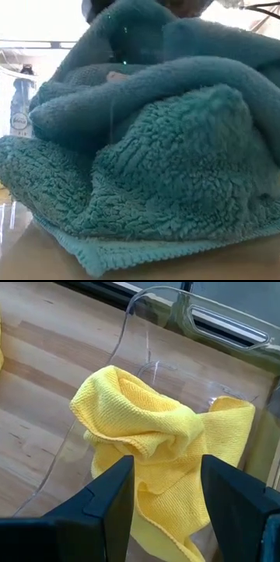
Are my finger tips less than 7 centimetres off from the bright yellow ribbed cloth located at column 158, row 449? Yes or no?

No.

